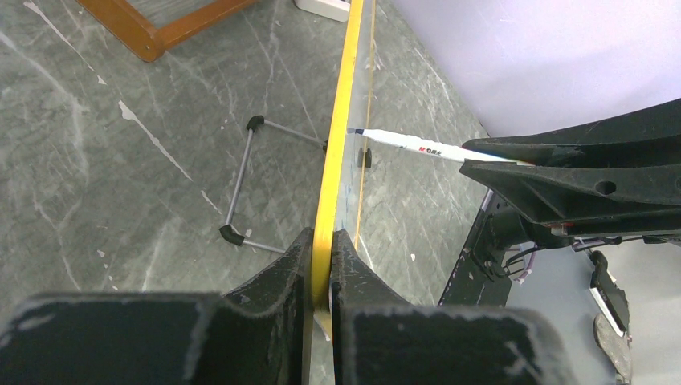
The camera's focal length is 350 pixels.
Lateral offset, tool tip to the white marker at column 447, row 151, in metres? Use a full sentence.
The left/right gap between the gripper fingers and the white marker at column 447, row 151 measures 0.076 metres to the right.
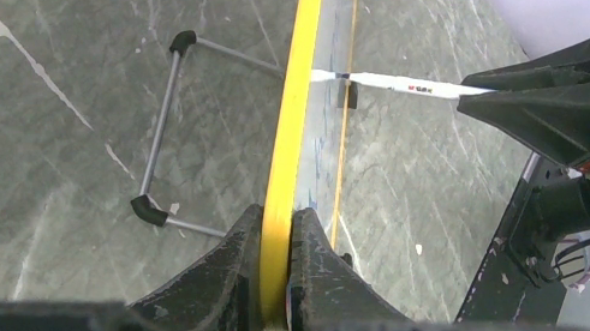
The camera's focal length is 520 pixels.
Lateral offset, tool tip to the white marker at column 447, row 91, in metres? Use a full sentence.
The left/right gap between the gripper fingers and the white marker at column 447, row 91 measures 0.096 metres to the right.
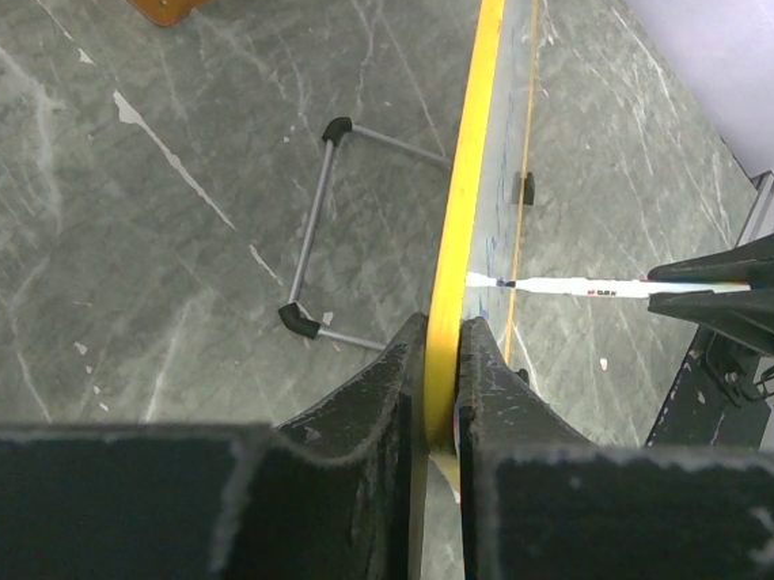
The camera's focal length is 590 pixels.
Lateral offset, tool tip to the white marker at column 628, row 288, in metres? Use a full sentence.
The left/right gap between the gripper fingers and the white marker at column 628, row 288 measures 0.087 metres to the right.
